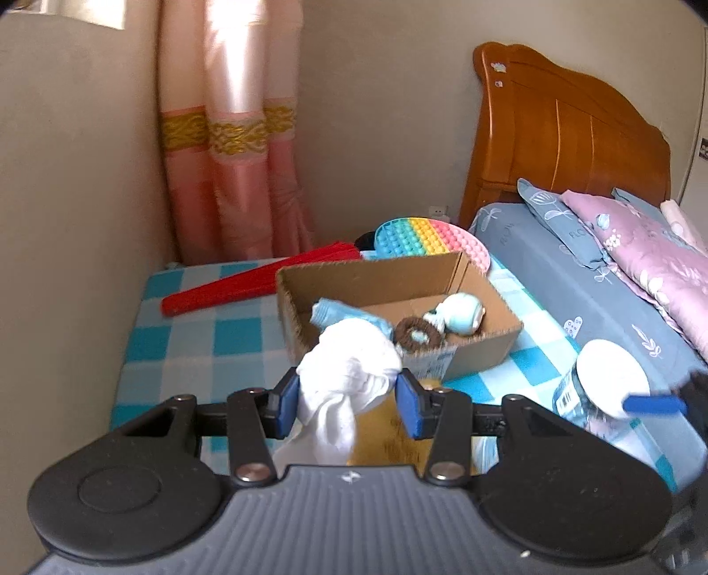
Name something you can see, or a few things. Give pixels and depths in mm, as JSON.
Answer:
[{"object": "pink curtain", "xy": [230, 133], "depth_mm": 397}]

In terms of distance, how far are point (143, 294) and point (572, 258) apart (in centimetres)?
105.3

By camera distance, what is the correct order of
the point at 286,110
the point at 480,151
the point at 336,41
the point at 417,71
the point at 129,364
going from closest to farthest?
the point at 129,364, the point at 286,110, the point at 336,41, the point at 417,71, the point at 480,151

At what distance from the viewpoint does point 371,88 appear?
92.5cm

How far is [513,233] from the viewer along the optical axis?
924mm

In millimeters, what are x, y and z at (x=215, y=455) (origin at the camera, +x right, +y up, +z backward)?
(-114, -135, -240)

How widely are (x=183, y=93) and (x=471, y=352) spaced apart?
1.773 feet

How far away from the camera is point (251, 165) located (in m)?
0.441

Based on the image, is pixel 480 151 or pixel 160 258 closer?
pixel 160 258

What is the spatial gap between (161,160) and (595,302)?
3.231 feet

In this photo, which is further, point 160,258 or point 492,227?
point 492,227

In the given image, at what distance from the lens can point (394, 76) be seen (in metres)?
0.911

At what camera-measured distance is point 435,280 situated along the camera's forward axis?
1.335 feet

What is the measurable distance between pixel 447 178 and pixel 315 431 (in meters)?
1.257

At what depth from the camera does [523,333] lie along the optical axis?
39.2 cm

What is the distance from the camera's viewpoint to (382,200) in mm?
1202

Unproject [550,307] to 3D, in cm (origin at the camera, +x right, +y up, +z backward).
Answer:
(55.4, -2.9, -78.8)

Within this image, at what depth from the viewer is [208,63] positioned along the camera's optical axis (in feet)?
1.158
